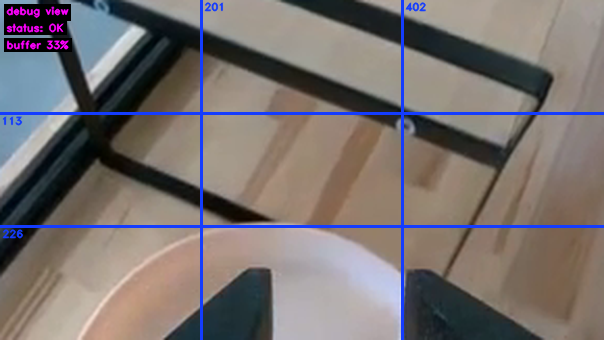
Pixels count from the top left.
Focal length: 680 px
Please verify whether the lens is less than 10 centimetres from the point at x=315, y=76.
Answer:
no
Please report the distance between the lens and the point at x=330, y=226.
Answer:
37.8 centimetres
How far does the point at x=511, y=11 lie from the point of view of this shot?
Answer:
26.7 centimetres
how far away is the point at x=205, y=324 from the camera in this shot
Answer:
8.2 centimetres
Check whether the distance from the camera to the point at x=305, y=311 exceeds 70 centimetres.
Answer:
no
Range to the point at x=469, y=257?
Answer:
37.1 centimetres
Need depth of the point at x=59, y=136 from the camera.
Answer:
38.2 centimetres
